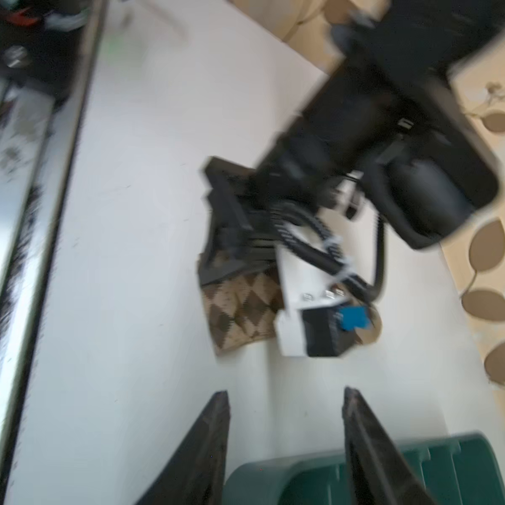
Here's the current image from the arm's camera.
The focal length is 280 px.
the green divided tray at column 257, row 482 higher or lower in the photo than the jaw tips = lower
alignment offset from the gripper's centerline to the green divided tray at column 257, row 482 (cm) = left by 1.7 / down by 12.8
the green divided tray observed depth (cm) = 18.7
